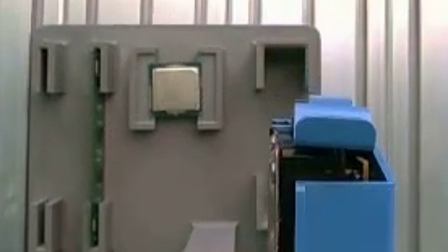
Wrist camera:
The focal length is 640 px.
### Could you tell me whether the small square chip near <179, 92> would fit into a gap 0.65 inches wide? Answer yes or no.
no

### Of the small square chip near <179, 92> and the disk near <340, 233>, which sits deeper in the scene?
the small square chip

